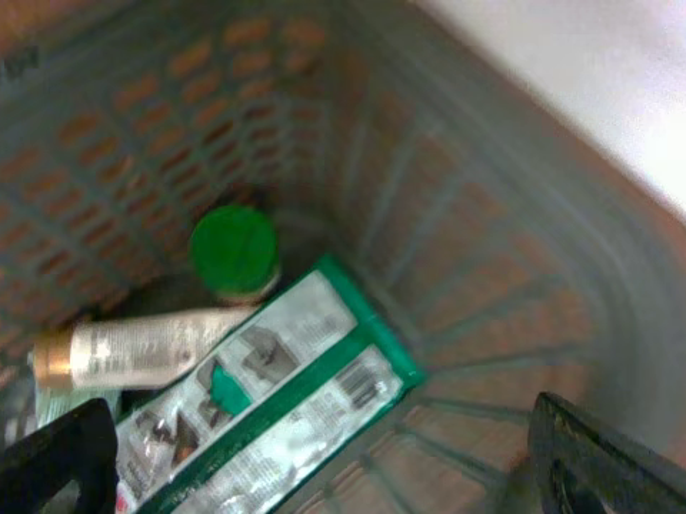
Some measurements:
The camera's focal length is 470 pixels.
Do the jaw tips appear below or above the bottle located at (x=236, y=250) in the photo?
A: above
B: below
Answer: B
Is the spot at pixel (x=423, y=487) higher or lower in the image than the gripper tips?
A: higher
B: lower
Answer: B
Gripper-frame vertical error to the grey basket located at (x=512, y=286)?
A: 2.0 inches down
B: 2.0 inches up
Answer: A
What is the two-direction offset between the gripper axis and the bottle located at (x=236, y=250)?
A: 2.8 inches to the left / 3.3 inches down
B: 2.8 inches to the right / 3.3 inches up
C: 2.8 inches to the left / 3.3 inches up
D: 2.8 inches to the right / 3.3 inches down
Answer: A
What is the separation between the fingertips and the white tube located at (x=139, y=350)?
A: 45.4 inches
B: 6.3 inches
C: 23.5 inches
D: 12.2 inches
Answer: D
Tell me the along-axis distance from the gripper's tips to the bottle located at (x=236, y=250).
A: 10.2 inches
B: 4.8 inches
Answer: A
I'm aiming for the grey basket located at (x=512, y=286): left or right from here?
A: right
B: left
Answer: A
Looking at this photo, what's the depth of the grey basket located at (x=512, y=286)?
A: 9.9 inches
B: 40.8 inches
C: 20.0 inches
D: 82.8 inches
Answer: A
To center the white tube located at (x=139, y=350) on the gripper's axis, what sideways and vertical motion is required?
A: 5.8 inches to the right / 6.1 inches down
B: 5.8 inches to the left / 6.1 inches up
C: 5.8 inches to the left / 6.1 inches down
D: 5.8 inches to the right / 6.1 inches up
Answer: C
